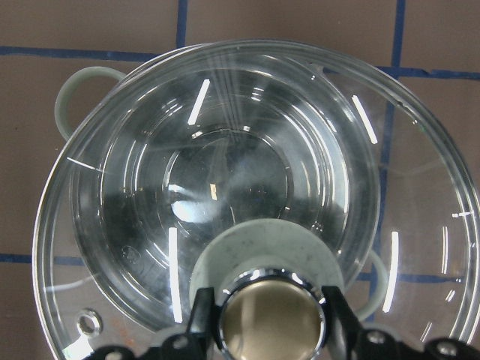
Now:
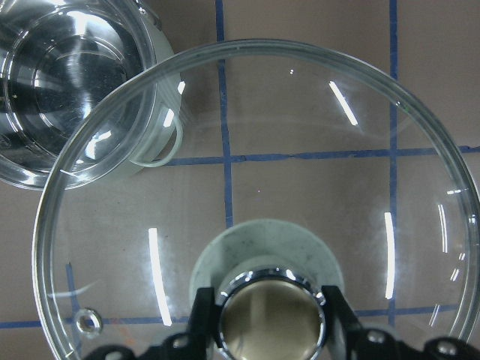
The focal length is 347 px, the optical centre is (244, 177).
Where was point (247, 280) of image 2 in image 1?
moved
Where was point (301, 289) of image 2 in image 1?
moved
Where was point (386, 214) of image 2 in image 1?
out of view
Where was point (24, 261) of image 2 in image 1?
out of view
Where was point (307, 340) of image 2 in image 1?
moved
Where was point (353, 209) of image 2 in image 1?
out of view
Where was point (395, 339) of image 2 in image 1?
on the gripper
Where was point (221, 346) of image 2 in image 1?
moved
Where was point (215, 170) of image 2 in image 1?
[360, 289]
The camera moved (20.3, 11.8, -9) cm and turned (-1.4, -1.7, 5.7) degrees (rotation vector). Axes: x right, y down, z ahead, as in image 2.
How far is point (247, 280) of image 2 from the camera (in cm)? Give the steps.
Match in image 1: it moved, so can't triangulate
Estimated depth: about 13.1 cm
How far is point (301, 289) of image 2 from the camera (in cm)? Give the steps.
Match in image 1: it moved, so can't triangulate
Estimated depth: about 13.0 cm
